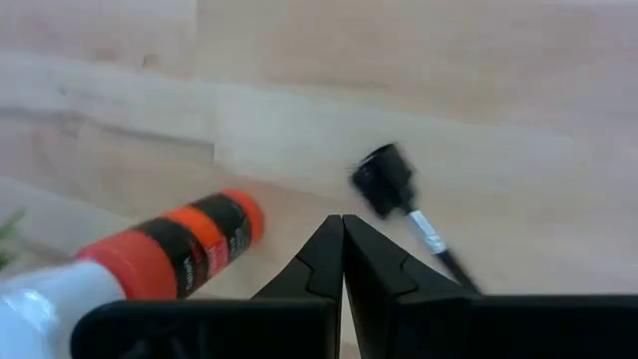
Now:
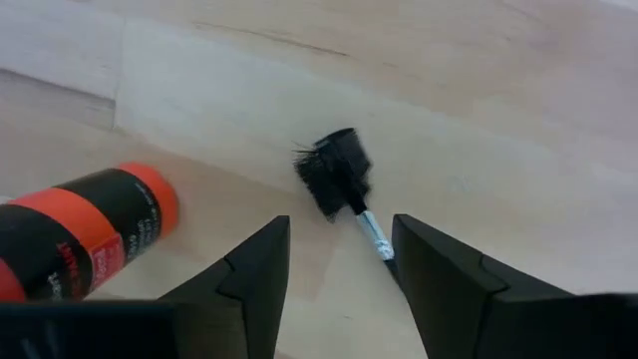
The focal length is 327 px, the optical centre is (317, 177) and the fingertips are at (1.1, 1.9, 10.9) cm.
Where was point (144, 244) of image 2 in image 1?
[240, 247]
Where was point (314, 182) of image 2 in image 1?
[366, 191]
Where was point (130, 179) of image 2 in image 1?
[228, 200]
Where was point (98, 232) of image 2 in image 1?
[211, 235]
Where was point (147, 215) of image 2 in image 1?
[240, 225]
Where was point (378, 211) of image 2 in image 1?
[425, 211]
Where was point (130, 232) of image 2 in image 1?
[230, 236]
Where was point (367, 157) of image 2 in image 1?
[409, 166]
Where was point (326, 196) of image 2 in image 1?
[378, 202]
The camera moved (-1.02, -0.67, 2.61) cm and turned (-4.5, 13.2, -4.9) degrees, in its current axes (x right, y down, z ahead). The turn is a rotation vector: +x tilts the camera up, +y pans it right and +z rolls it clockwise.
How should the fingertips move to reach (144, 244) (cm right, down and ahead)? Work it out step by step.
In image 1: (240, 247)
Lens distortion: small
Corrected for the turn = (240, 247) rotated by (4.5, -13.2, 4.9) degrees = (151, 215)
Parallax in y = 215 - 244 = -29 px
Pixels from centre = 215 - 177 = 38 px
Depth = (focal length * move down - pixels from centre * move ahead) / parallax = (327 * (-0.67) - 38 * 2.61) / (-29) = (-219.09 - 99.18) / (-29) = -318.27 / (-29) = 11.0 cm
Right of the camera = (x - centre x) * depth / focal length = (144 - 317) * 11.0 / 327 = -5.8 cm
Down from the camera = (y - centre y) * depth / focal length = (244 - 177) * 11.0 / 327 = 2.3 cm
Offset = (right, down, depth) - fingertips = (-5.8, 2.3, 11.0) - (1.1, 1.9, 10.9) = (-6.9, 0.4, 0.1) cm
Between the fingers? no
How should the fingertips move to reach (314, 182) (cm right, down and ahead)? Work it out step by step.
In image 1: (366, 191)
Lens distortion: small
Corrected for the turn = (366, 191) rotated by (4.5, -13.2, 4.9) degrees = (290, 166)
Parallax in x = 290 - 314 = -24 px
Pixels from centre = 290 - 317 = -27 px
Depth = (focal length * move right - pixels from centre * move ahead) / parallax = (327 * (-1.02) - (-27) * 2.61) / (-24) = (-333.54 - (-70.47)) / (-24) = -263.07 / (-24) = 11.0 cm
Right of the camera = (x - centre x) * depth / focal length = (314 - 317) * 11.0 / 327 = -0.1 cm
Down from the camera = (y - centre y) * depth / focal length = (182 - 177) * 11.0 / 327 = 0.2 cm
Offset = (right, down, depth) - fingertips = (-0.1, 0.2, 11.0) - (1.1, 1.9, 10.9) = (-1.2, -1.7, 0.1) cm
Between the fingers? maybe
